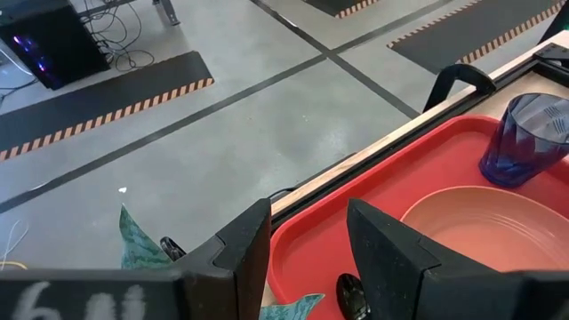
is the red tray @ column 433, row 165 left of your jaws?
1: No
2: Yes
1: No
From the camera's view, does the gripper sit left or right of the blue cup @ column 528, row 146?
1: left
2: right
1: left
